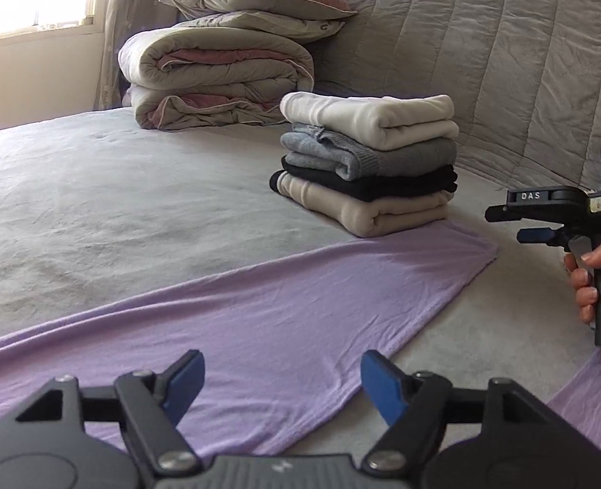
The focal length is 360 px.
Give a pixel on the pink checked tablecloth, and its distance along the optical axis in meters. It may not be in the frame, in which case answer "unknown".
unknown
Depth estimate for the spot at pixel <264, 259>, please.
~0.320 metres
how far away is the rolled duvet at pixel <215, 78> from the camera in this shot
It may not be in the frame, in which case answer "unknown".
~0.832 metres
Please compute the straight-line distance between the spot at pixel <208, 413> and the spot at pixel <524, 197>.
~0.333 metres
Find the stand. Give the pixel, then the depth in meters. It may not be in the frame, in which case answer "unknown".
unknown
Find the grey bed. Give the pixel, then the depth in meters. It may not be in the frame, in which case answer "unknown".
<47, 222>, 0.335 metres
